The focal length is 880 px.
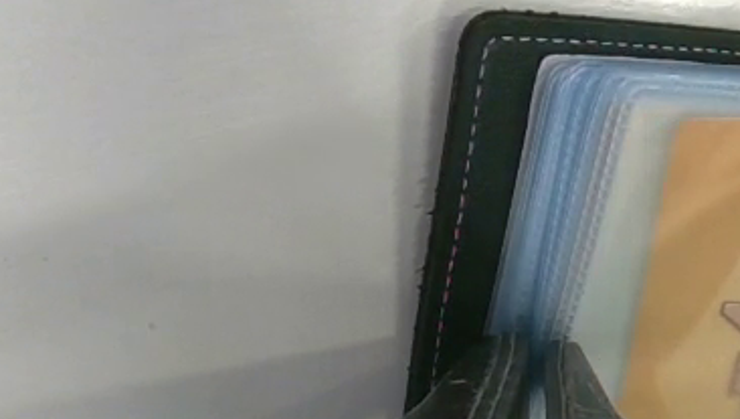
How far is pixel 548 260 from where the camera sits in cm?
14.4

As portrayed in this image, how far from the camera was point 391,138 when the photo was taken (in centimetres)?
13.6

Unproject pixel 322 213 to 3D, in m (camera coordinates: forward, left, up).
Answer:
(0.137, 0.006, -0.001)

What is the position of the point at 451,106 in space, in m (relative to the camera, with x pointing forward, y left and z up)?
(0.136, -0.013, 0.016)

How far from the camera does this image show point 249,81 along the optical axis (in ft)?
0.412

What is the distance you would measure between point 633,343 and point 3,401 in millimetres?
99

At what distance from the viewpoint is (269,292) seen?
0.139 metres

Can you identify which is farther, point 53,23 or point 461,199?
point 461,199

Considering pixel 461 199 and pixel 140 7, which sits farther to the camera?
pixel 461 199

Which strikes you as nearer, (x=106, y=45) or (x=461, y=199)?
(x=106, y=45)

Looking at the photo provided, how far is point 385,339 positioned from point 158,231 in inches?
1.61

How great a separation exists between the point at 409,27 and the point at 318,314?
0.154ft

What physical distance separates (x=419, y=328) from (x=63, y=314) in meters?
0.053

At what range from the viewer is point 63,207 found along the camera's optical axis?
0.408ft

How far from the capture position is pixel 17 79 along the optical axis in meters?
0.117

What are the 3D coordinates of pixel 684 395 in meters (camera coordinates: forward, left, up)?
(0.160, -0.060, -0.036)

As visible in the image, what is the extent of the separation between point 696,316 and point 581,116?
47mm

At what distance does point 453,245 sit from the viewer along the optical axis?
0.142m

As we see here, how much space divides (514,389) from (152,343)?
54 millimetres

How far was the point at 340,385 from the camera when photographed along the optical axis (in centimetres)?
14.9

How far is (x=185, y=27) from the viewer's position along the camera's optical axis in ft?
0.396
